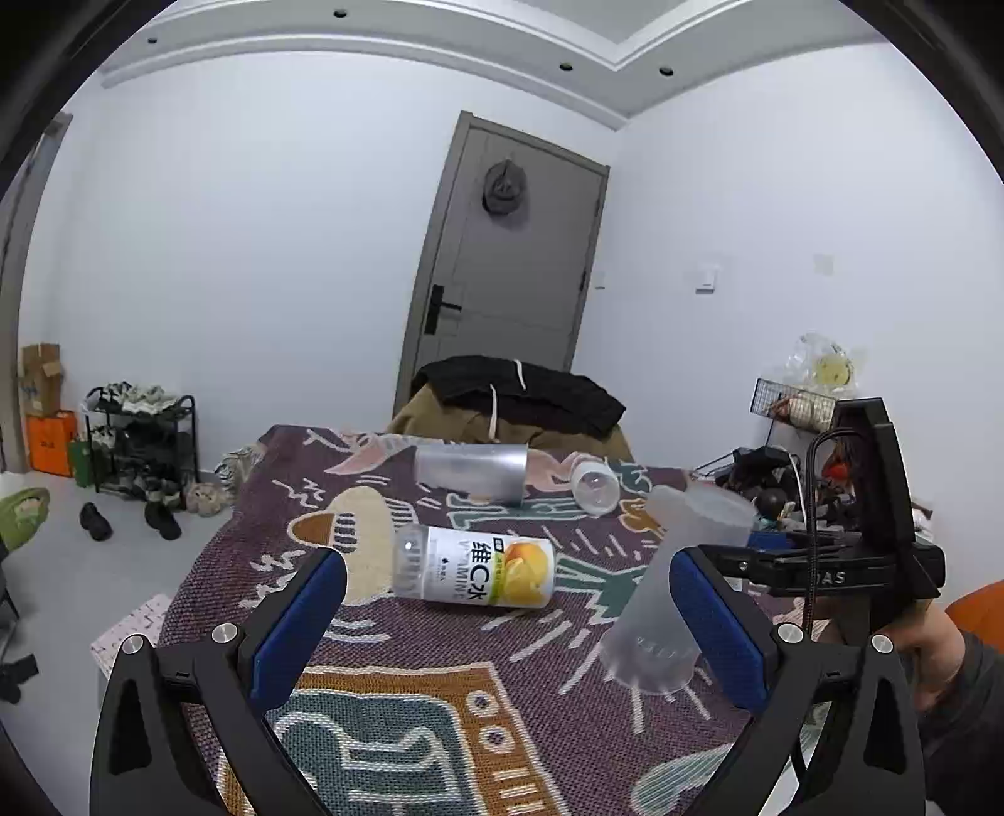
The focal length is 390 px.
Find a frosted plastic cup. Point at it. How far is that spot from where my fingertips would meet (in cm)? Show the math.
Where the fingertips would meet: pixel (504, 536), depth ≈ 13.1 cm
Frosted plastic cup: pixel (486, 471), depth ≈ 50.7 cm
Forward = object depth − fingertip depth = 50.7 − 13.1 = 37.6 cm
Right of the fingertips ≈ -2.5 cm
Down from the fingertips ≈ 1.3 cm
Straight-line distance = √(forward² + right² + down²) = √(37.6² + (-2.5)² + 1.3²) = 37.7 cm
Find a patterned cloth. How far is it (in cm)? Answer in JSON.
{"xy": [420, 709], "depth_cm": 19.0}
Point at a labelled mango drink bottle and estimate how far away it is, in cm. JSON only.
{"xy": [437, 562], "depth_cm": 27.8}
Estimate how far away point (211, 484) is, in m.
1.495
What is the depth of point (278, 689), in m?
0.061
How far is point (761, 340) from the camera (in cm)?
99.0
